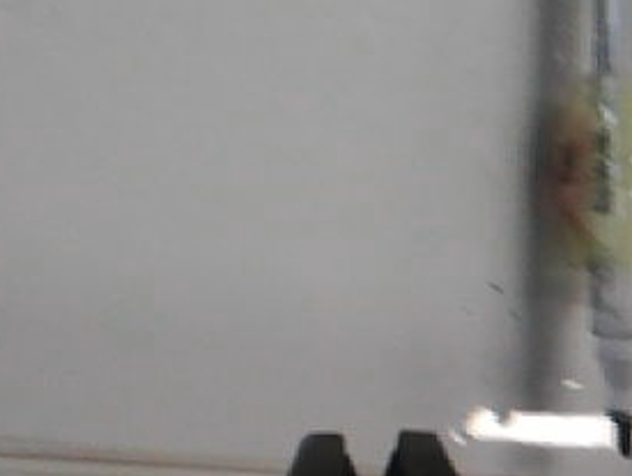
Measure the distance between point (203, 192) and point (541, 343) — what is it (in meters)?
0.090

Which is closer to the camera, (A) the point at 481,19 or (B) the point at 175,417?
(B) the point at 175,417

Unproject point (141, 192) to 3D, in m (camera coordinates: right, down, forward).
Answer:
(-0.034, -0.009, 0.224)

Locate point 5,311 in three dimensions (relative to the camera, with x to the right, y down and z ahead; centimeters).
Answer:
(-5.7, 1.3, 21.4)

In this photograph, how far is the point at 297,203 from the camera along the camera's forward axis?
0.237 metres

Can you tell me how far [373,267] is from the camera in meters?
0.245

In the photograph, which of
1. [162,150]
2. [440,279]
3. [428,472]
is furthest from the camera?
[440,279]

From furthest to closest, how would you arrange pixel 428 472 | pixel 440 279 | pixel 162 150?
pixel 440 279 > pixel 162 150 > pixel 428 472

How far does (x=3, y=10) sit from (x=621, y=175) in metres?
0.131

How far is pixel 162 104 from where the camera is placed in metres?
0.225

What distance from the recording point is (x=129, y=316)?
0.223 meters

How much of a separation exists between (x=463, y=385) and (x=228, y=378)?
0.056 meters

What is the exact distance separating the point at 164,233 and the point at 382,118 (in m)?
0.055

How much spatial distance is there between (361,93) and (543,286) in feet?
0.211

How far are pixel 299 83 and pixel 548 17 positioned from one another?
0.067 m

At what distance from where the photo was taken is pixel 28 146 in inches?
8.45

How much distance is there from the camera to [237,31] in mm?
231

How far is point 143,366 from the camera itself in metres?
0.225

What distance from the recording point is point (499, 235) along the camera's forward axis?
0.848 feet

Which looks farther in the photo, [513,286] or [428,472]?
[513,286]

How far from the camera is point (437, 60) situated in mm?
251

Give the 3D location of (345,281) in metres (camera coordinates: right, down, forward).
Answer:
(0.006, 0.009, 0.242)

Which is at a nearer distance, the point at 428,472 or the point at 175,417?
the point at 428,472
